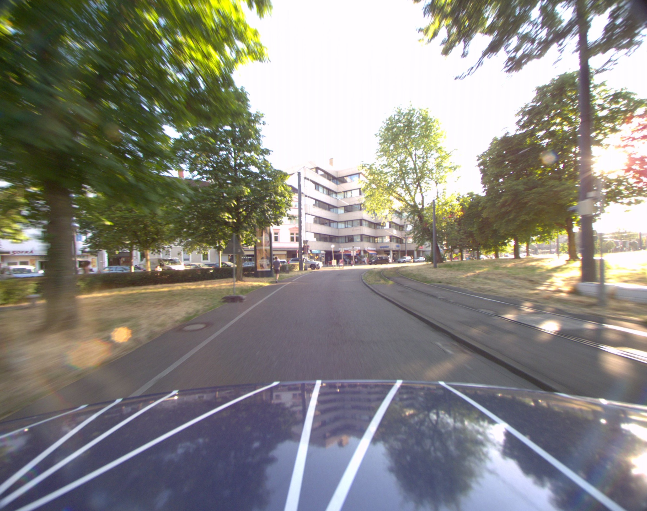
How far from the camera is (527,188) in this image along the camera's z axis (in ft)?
60.4

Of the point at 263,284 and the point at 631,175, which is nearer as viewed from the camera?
the point at 263,284

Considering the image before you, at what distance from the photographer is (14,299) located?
772cm

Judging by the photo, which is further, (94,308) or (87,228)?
(87,228)

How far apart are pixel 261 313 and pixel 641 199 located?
2411 cm

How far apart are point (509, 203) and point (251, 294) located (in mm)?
19912

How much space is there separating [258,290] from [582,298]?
12512 mm

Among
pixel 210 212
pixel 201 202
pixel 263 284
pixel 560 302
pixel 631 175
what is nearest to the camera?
pixel 560 302

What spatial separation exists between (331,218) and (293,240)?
582 inches

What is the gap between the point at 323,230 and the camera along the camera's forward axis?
57593 mm

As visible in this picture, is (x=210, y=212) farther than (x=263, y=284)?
No

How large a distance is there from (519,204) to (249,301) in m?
20.4

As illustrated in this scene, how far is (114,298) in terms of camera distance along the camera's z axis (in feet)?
30.8

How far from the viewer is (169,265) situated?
2466 cm

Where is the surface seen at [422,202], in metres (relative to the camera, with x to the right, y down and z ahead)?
(12.62, -6.75, 31.01)

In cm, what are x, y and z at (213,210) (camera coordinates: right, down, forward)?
(-587, -240, 1265)

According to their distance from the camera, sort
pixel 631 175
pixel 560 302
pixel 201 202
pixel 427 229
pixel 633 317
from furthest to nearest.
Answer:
pixel 427 229
pixel 631 175
pixel 201 202
pixel 560 302
pixel 633 317

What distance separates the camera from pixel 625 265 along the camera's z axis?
13899 mm

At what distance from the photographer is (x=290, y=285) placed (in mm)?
14495

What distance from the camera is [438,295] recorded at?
9731 mm

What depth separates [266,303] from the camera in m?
8.90

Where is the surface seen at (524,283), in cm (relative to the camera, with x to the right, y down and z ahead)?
(874, 122, 1055)

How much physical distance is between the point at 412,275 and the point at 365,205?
20.9 m
